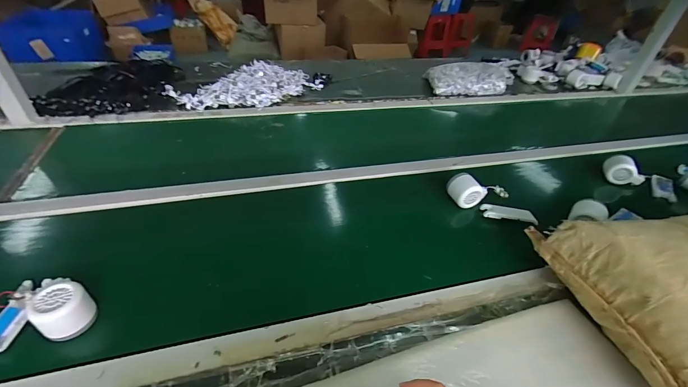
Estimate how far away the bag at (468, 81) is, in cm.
116.9
